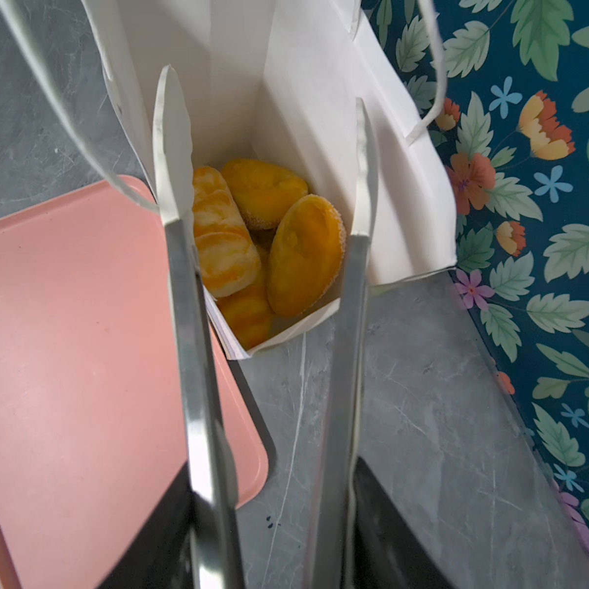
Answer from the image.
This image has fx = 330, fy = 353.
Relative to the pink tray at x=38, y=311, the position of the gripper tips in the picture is lower.
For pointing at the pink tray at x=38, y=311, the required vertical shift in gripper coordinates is down.
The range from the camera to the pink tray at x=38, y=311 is 367 millimetres.
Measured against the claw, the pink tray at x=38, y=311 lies left.
